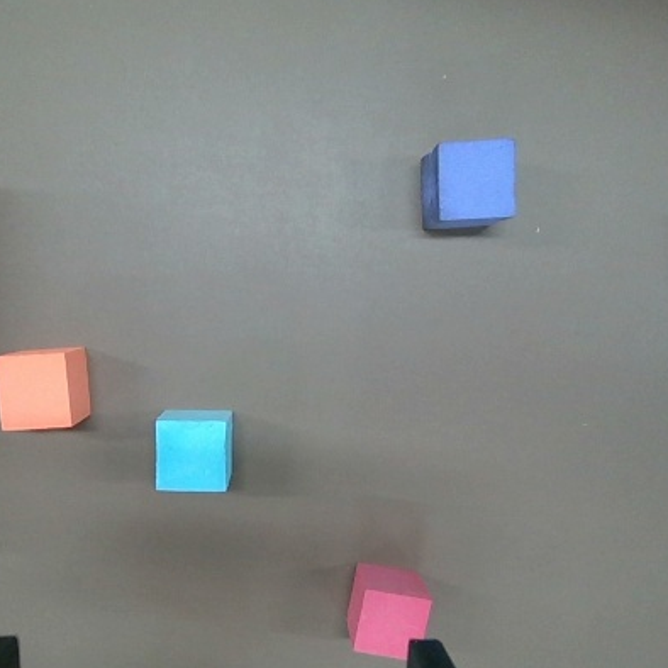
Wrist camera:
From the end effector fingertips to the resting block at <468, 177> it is 17.7 in.
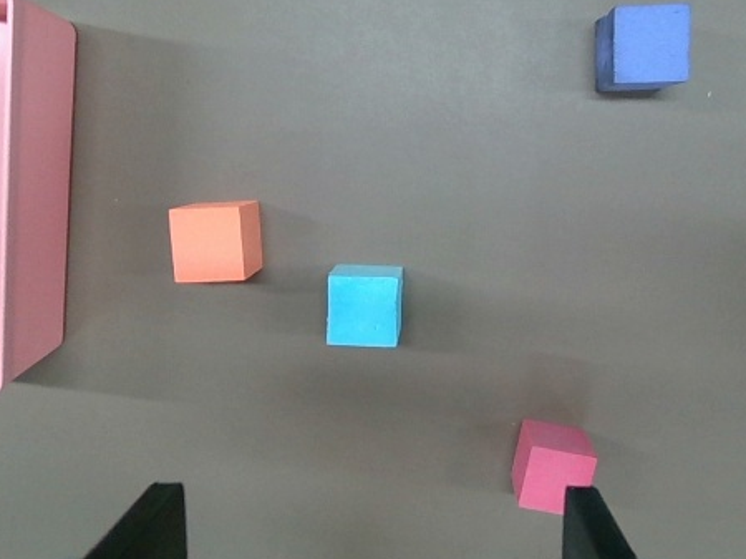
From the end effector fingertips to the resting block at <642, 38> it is 17.6 in.
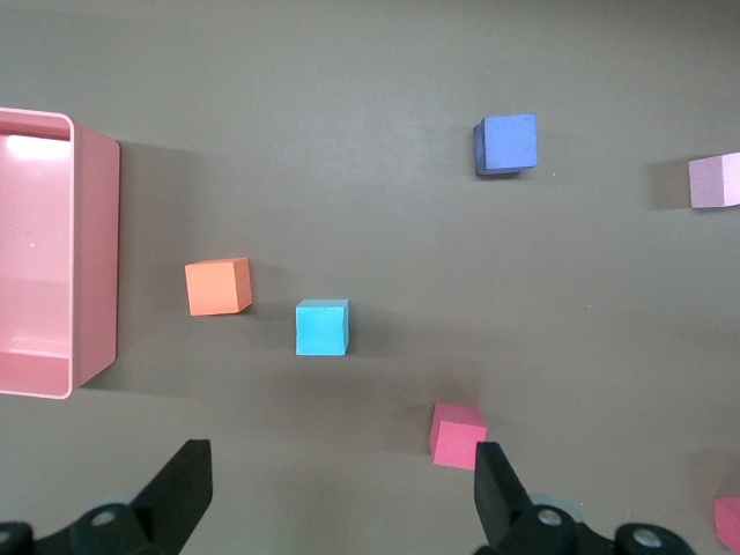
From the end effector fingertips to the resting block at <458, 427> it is 16.6 in.
